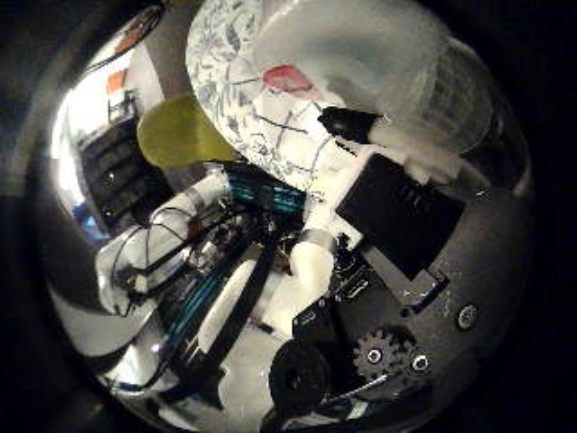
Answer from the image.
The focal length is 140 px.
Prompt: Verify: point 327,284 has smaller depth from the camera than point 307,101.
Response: no

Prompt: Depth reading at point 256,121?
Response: ~265 millimetres

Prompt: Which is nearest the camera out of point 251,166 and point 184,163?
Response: point 251,166

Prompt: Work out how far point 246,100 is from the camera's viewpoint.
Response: ~239 millimetres

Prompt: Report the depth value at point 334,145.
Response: ~146 millimetres

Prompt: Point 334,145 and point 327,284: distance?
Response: ~233 millimetres

